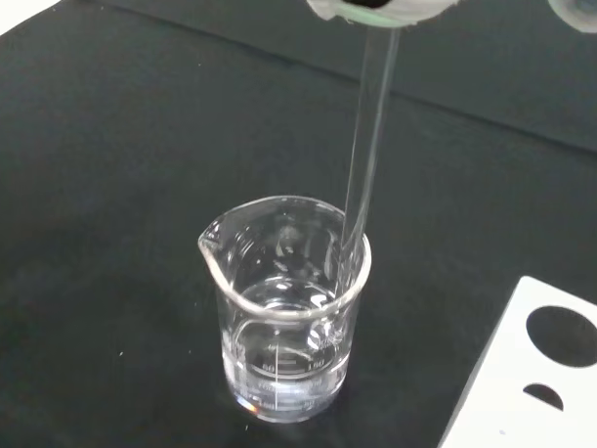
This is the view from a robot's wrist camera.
Would the point at (422,220) be farther from the viewpoint than the point at (26,426)? (Y/N)
Y
Would the point at (425,117) be farther from the viewpoint than the point at (179,329)? (Y/N)
Y
Would the point at (311,30) be farther from the viewpoint than the point at (322,399)? (Y/N)
Y
What's the camera depth reading for the point at (561,52) (centimeters)?
Roughly 56.1cm
So how far is the point at (26,426) from the point at (561,52) (centimeters)?
Roughly 53.0cm
